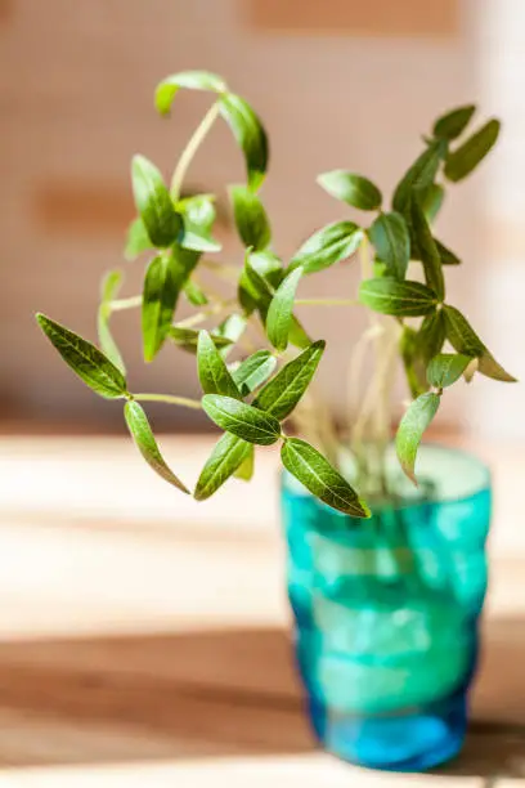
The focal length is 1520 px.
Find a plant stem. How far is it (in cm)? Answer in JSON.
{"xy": [192, 150], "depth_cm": 47.9}
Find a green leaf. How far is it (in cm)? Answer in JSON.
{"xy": [158, 303], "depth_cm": 45.4}
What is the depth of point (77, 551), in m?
0.72
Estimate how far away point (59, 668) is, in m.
0.60
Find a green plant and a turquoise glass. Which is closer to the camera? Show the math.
Green plant: pixel (273, 307), depth ≈ 41.9 cm
Turquoise glass: pixel (393, 613), depth ≈ 49.6 cm
Compare the depths: 41.9 < 49.6
Closer to the camera: green plant
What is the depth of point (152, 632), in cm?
63.3
